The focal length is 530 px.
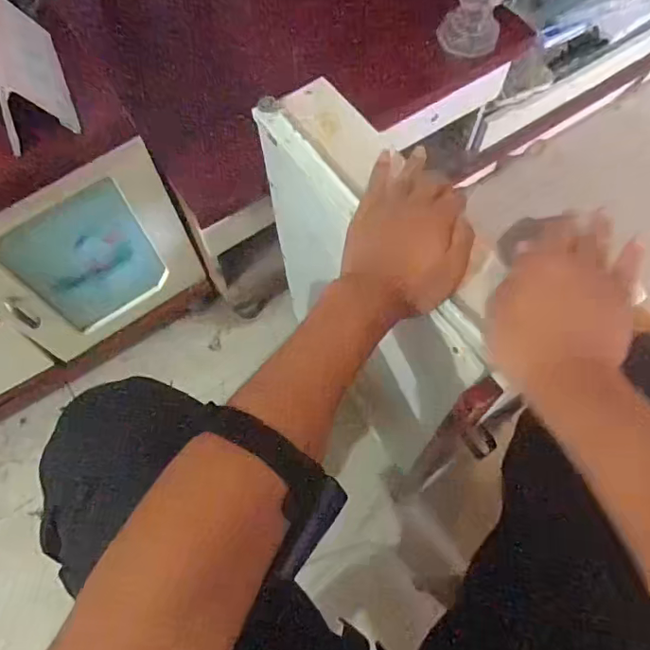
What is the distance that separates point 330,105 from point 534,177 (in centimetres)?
73.2

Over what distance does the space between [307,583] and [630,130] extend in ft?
3.520

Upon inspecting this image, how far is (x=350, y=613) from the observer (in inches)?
29.73

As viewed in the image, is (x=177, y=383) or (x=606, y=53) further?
(x=606, y=53)

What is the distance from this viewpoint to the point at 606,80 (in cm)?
107.3

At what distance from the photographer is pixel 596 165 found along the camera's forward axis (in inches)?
45.73

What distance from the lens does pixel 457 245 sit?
0.412 meters

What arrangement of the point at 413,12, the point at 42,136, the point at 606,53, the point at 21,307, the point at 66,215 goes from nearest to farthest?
the point at 42,136 → the point at 66,215 → the point at 21,307 → the point at 413,12 → the point at 606,53

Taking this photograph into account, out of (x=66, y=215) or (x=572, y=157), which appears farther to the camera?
(x=572, y=157)

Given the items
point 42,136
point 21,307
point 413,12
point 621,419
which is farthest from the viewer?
point 413,12

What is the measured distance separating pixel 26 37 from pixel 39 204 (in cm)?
16.3

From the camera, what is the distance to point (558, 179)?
1.153 meters

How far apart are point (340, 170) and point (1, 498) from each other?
0.758 meters

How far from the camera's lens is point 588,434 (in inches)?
12.45

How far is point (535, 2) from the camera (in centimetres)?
96.0

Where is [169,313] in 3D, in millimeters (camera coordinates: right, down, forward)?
(-265, -19, 888)

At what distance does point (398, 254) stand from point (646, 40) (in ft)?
3.232

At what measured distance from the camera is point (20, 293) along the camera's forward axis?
2.123ft

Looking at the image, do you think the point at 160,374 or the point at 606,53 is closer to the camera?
the point at 160,374

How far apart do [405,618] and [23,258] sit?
70.7 cm

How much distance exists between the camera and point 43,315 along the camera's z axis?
0.706 m

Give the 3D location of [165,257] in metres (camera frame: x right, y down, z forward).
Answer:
(-0.236, -0.098, 0.770)

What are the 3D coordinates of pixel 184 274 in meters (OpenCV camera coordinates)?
(-0.223, -0.078, 0.826)
